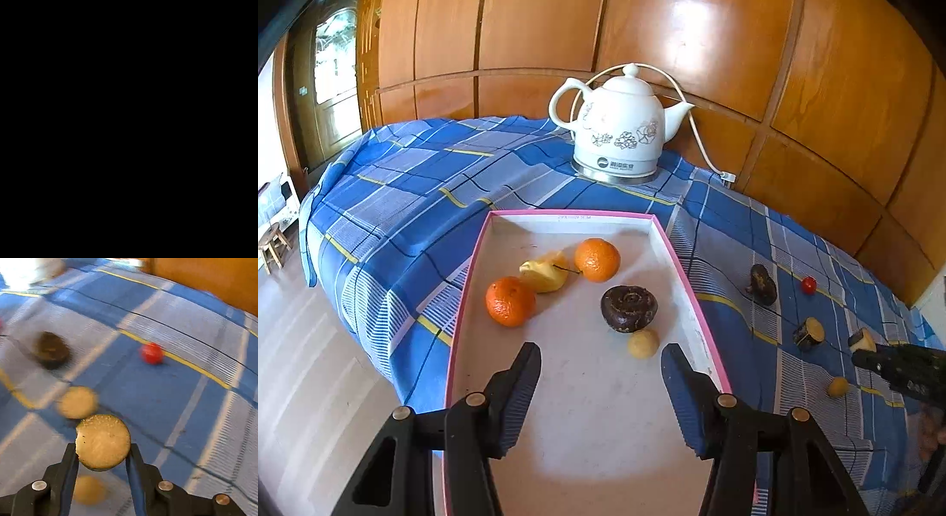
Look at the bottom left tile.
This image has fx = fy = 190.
Which is farther out, the cut fruit slice at column 103, row 441 or the blue checked cloth at column 215, row 428?
[a] the blue checked cloth
[b] the cut fruit slice
Answer:
[a]
Tell me the width of the cut fruit slice at column 103, row 441 in the real world.
[a] 3.3 cm
[b] 1.8 cm
Answer:
[a]
how far is it the cut fruit slice at column 103, row 441 to the blue checked cloth at column 215, row 428
[a] 13.8 cm
[b] 20.1 cm
Answer:
[a]
